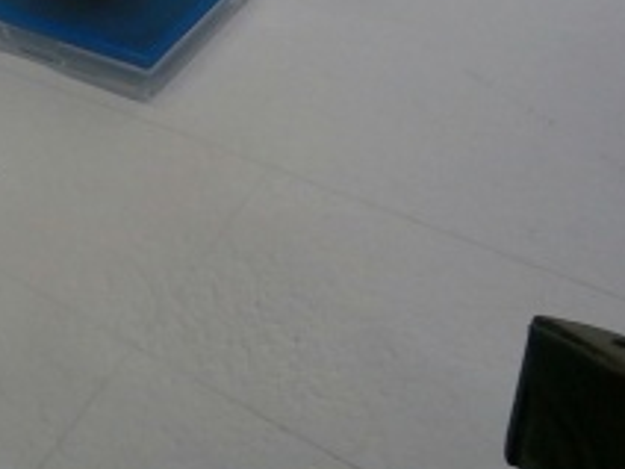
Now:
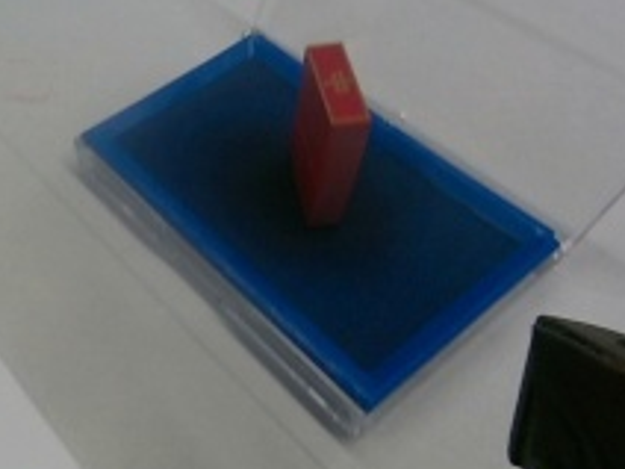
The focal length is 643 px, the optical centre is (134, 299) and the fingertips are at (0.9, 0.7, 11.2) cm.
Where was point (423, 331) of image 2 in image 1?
[172, 25]
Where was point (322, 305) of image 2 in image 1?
[110, 30]
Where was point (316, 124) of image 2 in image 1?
out of view
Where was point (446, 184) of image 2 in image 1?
out of view
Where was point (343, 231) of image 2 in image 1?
out of view
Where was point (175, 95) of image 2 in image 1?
out of view
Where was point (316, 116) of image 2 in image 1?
out of view
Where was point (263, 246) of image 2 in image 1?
[68, 14]
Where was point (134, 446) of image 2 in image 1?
[15, 141]
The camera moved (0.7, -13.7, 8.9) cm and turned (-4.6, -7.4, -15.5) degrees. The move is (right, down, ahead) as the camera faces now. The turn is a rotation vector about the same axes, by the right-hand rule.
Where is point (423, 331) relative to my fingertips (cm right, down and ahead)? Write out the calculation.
Match in image 1: (172, 25)
Lens distortion: small
With the camera's turn undone = (172, 25) rotated by (4.6, 7.4, 15.5) degrees = (343, -12)
Shift in y = -12 − 331 = -343 px
Pixels from centre = -12 − 299 = -311 px
Depth = (focal length × move down − pixels from centre × move ahead) ÷ shift = (643 × (-13.7) − (-311) × 8.9) ÷ (-343) = (-8809.1 − (-2767.9)) ÷ (-343) = -6041.2 ÷ (-343) = 17.6 cm
Right of the camera = (x − centre x) × depth ÷ focal length = (423 − 134) × 17.6 ÷ 643 = 7.9 cm
Down from the camera = (y − centre y) × depth ÷ focal length = (331 − 299) × 17.6 ÷ 643 = 0.9 cm
From the fingertips = (right, down, depth) − fingertips = (7.9, 0.9, 17.6) − (0.9, 0.7, 11.2) = (7.0, 0.2, 6.4) cm
Is that point where the fingertips would close? no
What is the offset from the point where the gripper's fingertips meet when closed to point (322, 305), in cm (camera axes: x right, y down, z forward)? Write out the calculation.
Match in image 1: (110, 30)
Lens distortion: small
With the camera's turn undone = (110, 30) rotated by (4.6, 7.4, 15.5) degrees = (277, -21)
Shift in y = -21 − 305 = -326 px
Pixels from centre = -21 − 299 = -320 px
Depth = (focal length × move down − pixels from centre × move ahead) ÷ shift = (643 × (-13.7) − (-320) × 8.9) ÷ (-326) = (-8809.1 − (-2848)) ÷ (-326) = -5961.1 ÷ (-326) = 18.3 cm
Right of the camera = (x − centre x) × depth ÷ focal length = (322 − 134) × 18.3 ÷ 643 = 5.4 cm
Down from the camera = (y − centre y) × depth ÷ focal length = (305 − 299) × 18.3 ÷ 643 = 0.2 cm
From the fingertips = (right, down, depth) − fingertips = (5.4, 0.2, 18.3) − (0.9, 0.7, 11.2) = (4.5, -0.5, 7.1) cm
Is that point where the fingertips would close? no
